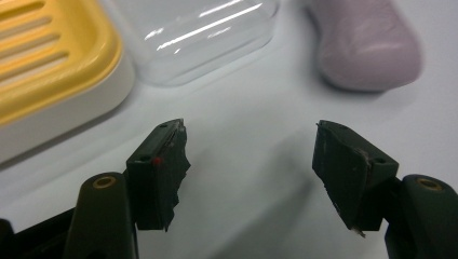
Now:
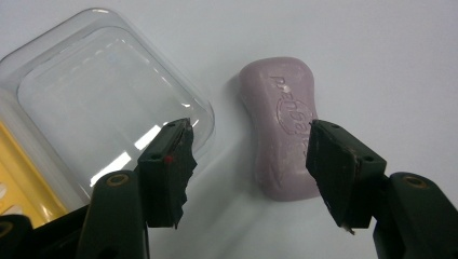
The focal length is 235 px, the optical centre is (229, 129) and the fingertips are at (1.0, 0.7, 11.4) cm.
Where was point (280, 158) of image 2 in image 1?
[355, 25]
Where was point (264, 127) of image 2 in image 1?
[334, 8]
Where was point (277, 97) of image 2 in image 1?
out of view
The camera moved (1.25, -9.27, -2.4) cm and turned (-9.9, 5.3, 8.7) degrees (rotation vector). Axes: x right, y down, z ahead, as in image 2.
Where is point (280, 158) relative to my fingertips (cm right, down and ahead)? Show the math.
Match in image 1: (355, 25)
Lens distortion: small
Corrected for the turn = (355, 25) rotated by (9.9, -5.3, -8.7) degrees = (319, -40)
Shift in y = -40 - 158 = -198 px
Pixels from centre = -40 - 129 = -169 px
Depth = (focal length * move down - pixels from centre * move ahead) / shift = (235 * (-9.27) - (-169) * (-2.4)) / (-198) = (-2178.45 - 405.6) / (-198) = -2584.05 / (-198) = 13.1 cm
Right of the camera = (x - centre x) * depth / focal length = (280 - 229) * 13.1 / 235 = 2.8 cm
Down from the camera = (y - centre y) * depth / focal length = (158 - 129) * 13.1 / 235 = 1.6 cm
Offset = (right, down, depth) - fingertips = (2.8, 1.6, 13.1) - (1.0, 0.7, 11.4) = (1.8, 0.9, 1.7) cm
Between the fingers? maybe
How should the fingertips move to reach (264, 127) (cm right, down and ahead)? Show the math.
Match in image 1: (334, 8)
Lens distortion: small
Corrected for the turn = (334, 8) rotated by (9.9, -5.3, -8.7) degrees = (296, -58)
Shift in y = -58 - 127 = -185 px
Pixels from centre = -58 - 129 = -187 px
Depth = (focal length * move down - pixels from centre * move ahead) / shift = (235 * (-9.27) - (-187) * (-2.4)) / (-185) = (-2178.45 - 448.8) / (-185) = -2627.25 / (-185) = 14.2 cm
Right of the camera = (x - centre x) * depth / focal length = (264 - 229) * 14.2 / 235 = 2.1 cm
Down from the camera = (y - centre y) * depth / focal length = (127 - 129) * 14.2 / 235 = -0.1 cm
Offset = (right, down, depth) - fingertips = (2.1, -0.1, 14.2) - (1.0, 0.7, 11.4) = (1.1, -0.8, 2.8) cm
Between the fingers? no
